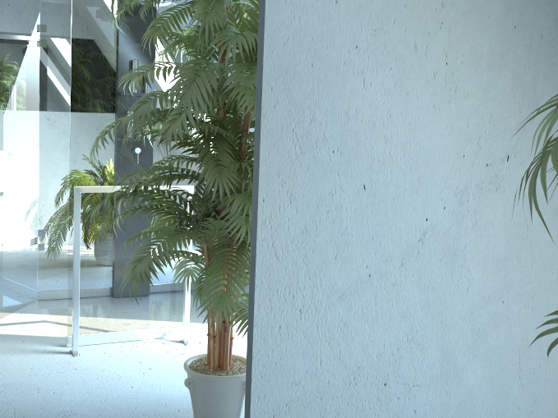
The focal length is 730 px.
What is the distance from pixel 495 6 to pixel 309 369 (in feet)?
3.45

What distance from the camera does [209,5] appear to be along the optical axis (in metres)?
1.58

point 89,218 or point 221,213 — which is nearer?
point 89,218

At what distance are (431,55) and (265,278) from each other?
0.70 m

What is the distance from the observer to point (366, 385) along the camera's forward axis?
74.5 inches

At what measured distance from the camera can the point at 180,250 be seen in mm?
1628

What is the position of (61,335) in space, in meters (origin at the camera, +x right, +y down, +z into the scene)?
(-0.46, 0.27, 1.53)

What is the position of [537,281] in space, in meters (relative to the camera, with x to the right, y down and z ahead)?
(0.73, 0.20, 2.12)

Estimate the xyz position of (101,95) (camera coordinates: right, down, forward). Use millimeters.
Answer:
(-372, -238, 1502)

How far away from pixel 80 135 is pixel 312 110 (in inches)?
21.6

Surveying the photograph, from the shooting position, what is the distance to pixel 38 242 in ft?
4.86

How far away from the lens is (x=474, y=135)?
1.95m

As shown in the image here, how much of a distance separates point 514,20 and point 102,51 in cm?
111

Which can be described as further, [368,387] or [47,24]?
[368,387]

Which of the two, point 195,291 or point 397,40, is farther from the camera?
point 397,40

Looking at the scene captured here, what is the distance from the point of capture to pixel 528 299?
6.92ft

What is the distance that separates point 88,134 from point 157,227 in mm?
254

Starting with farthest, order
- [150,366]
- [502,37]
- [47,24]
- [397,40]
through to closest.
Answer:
[502,37], [397,40], [150,366], [47,24]

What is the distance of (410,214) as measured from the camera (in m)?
1.88

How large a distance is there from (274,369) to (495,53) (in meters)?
1.00

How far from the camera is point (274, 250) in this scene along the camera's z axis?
1.72 m

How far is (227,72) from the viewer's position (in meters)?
1.62

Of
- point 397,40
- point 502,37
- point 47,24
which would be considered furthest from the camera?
point 502,37
